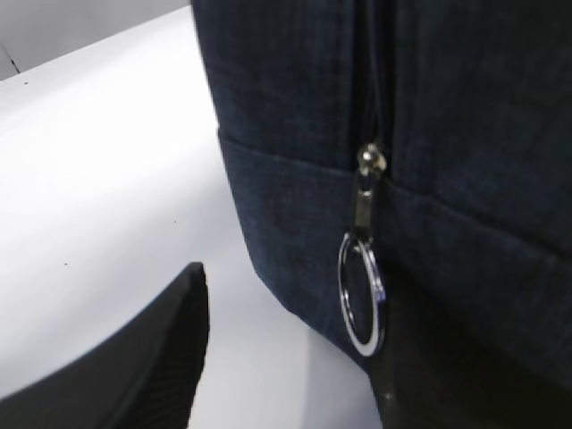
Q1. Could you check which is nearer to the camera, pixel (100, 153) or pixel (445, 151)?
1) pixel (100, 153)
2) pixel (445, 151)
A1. 2

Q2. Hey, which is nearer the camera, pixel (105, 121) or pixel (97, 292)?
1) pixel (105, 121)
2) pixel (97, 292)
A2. 2

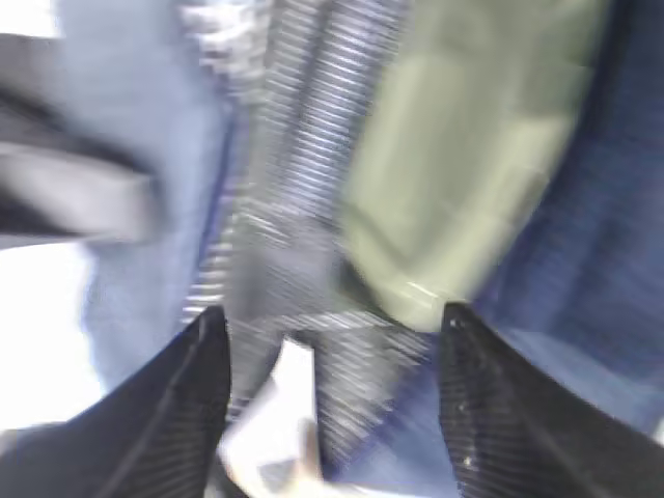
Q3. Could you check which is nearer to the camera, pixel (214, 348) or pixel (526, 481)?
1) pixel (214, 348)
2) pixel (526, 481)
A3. 2

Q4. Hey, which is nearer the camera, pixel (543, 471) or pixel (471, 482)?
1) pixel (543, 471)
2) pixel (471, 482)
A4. 1

